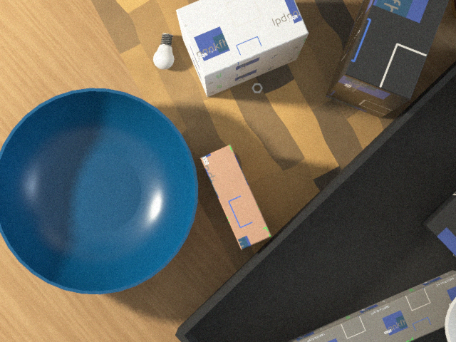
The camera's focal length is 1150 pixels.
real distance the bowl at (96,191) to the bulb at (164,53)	15.3 centimeters
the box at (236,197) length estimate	9.4 centimeters
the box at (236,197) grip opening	3.0 centimeters
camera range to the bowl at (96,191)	114.3 centimeters
